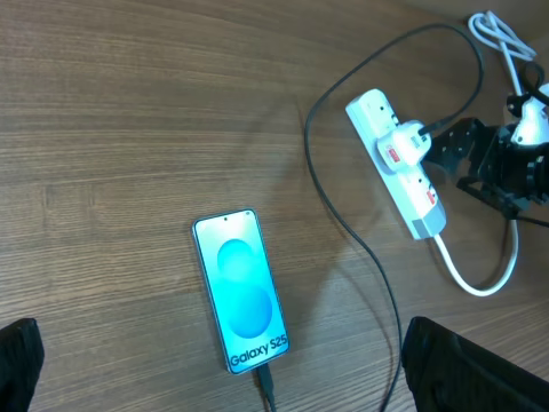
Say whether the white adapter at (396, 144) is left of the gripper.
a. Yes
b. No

b

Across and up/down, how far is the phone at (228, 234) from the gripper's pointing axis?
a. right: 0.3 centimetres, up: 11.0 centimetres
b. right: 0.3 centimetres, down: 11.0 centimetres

b

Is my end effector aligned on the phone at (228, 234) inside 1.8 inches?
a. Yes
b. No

b

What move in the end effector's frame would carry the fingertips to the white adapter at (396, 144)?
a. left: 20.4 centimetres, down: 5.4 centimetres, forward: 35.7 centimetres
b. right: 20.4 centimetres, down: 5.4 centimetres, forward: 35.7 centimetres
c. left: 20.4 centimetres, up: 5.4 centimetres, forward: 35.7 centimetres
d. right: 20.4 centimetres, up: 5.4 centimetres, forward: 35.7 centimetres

b

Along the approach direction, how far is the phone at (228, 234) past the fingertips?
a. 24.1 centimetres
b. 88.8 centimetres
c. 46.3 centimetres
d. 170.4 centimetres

a

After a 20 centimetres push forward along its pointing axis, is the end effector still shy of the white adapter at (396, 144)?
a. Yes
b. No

a

